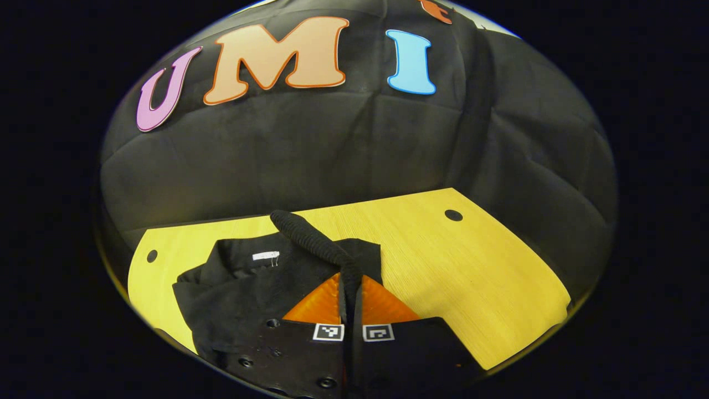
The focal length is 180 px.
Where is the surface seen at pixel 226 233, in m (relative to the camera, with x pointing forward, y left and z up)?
(0.322, 0.298, -0.084)

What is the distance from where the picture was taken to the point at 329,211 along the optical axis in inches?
17.12

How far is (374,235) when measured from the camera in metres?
0.356

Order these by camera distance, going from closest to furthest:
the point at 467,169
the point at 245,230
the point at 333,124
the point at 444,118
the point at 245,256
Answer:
1. the point at 245,256
2. the point at 245,230
3. the point at 333,124
4. the point at 444,118
5. the point at 467,169

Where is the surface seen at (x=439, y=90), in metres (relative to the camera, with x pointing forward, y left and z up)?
(0.397, -0.265, 0.396)

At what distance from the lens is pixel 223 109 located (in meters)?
0.266

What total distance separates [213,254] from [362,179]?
0.428 metres

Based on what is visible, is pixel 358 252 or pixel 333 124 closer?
pixel 358 252

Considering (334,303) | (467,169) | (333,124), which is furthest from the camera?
(467,169)

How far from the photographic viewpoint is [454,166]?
1.905ft

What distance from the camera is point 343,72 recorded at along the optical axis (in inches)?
12.41

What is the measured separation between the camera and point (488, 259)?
0.272 metres

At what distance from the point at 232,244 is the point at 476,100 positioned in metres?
0.881

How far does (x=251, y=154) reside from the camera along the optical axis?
0.353 meters

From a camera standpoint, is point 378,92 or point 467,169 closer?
point 378,92

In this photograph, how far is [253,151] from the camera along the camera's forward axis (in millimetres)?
353

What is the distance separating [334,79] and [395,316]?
18.82 inches

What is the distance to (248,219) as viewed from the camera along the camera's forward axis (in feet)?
1.271

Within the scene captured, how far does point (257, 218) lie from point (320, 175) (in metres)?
0.209

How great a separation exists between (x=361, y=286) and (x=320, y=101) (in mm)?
423

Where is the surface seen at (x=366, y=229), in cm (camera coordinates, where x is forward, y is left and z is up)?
(37.4, -2.6, -6.7)

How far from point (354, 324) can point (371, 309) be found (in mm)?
18

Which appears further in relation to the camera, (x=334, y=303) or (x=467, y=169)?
(x=467, y=169)
